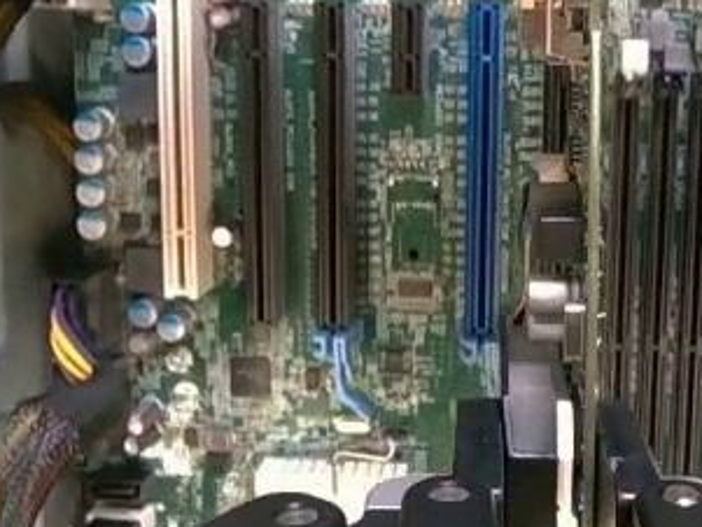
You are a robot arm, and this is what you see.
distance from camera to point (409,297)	26.0 cm
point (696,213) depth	23.9 cm
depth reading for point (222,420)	27.8 cm
